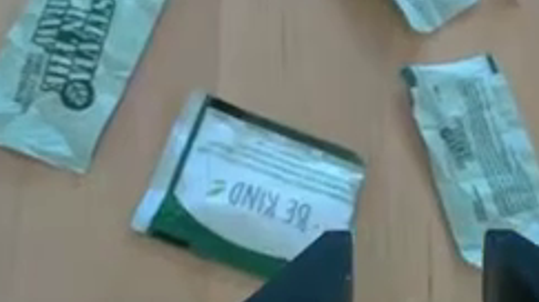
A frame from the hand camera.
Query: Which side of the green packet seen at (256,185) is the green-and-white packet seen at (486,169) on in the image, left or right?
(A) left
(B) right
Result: (B)
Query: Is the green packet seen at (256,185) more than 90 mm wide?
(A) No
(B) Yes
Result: (A)
